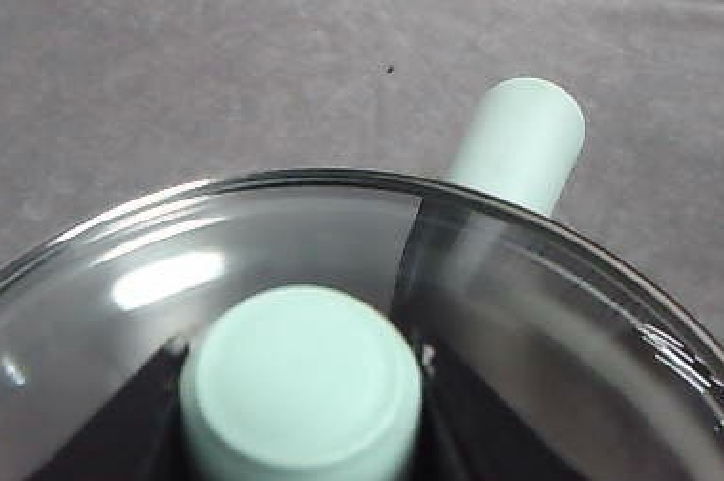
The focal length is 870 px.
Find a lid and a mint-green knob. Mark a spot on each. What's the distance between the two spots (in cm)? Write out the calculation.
Lid: at (612, 373), depth ≈ 16.4 cm
Mint-green knob: at (300, 386), depth ≈ 9.8 cm
Difference in the image plane ≈ 6.0 cm
Depth difference = 16.4 - 9.8 = 6.6 cm
Straight-line distance = √(difference in the image plane² + depth difference²) = √(6.0² + 6.6²) = 8.9 cm
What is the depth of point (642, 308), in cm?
16.4
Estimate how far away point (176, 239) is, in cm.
18.2
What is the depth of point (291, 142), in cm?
41.3
